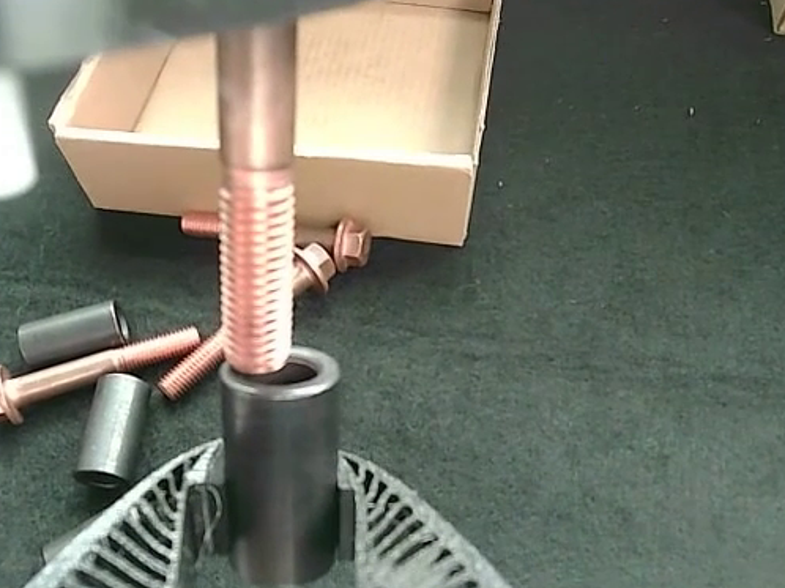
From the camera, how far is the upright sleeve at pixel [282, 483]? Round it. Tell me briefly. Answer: The z-distance from the camera to the upright sleeve at pixel [282, 483] is 11 centimeters.
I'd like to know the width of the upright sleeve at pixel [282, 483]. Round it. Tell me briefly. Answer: The upright sleeve at pixel [282, 483] has a width of 2 centimeters.
